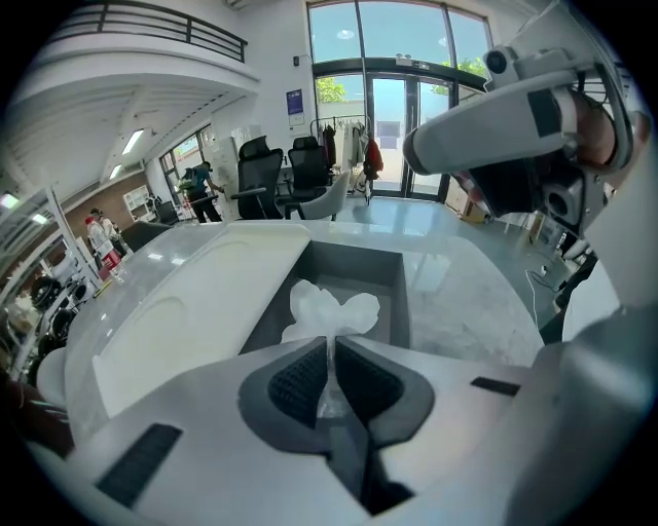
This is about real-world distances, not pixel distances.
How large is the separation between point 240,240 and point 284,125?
3.351 meters

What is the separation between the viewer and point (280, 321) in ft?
0.464

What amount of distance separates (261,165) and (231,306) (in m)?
1.355

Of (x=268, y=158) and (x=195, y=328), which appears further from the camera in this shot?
(x=268, y=158)

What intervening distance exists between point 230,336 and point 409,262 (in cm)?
26.2

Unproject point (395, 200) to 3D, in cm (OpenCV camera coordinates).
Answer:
(135.6, -127.1, 292.2)

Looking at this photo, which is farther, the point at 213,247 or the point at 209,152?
the point at 209,152

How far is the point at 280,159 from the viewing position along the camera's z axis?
3.377 feet

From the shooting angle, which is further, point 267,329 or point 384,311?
point 384,311

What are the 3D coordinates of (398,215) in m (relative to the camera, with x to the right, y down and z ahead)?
(1.144, -0.786, 2.385)

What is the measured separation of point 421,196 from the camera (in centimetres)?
284.2

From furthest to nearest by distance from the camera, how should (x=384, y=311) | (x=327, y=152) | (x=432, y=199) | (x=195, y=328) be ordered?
(x=432, y=199) > (x=327, y=152) > (x=384, y=311) > (x=195, y=328)

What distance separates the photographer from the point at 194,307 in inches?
4.04

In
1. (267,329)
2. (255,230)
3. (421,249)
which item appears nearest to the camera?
(267,329)

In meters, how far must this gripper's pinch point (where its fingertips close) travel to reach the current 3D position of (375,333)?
0.064

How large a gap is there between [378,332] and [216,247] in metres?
0.222

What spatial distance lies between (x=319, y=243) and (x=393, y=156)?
3.362 m

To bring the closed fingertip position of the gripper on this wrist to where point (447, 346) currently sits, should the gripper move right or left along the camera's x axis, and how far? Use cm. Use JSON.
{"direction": "right", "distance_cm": 11.9}

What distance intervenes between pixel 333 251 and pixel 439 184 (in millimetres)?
3704

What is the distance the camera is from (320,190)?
4.160 feet

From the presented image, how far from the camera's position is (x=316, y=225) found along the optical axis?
37.5 centimetres

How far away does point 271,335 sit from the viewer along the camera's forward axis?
128mm

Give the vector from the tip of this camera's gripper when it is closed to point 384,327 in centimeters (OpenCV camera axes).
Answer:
(5.2, 1.8, 4.7)

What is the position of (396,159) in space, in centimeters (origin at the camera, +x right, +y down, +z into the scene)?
(131.1, -201.6, 257.0)

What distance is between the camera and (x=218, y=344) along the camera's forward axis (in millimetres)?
82

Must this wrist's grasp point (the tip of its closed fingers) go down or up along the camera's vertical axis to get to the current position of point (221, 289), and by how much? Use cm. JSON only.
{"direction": "up", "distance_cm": 3.0}

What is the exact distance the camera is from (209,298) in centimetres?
11.2
